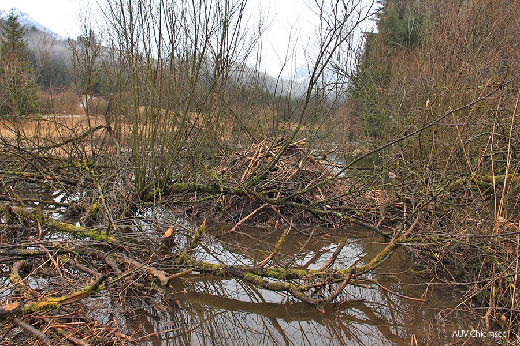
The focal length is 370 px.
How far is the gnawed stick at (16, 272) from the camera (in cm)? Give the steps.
Endpoints: (19, 260), (14, 284)
Physical size ≈ 20.4 cm
Size in the image = √((19 - 14)² + (284 - 260)²) = 25 px
Depth = focal length · physical size / size in the image = 370 · 20.4 / 25 = 301.9 cm
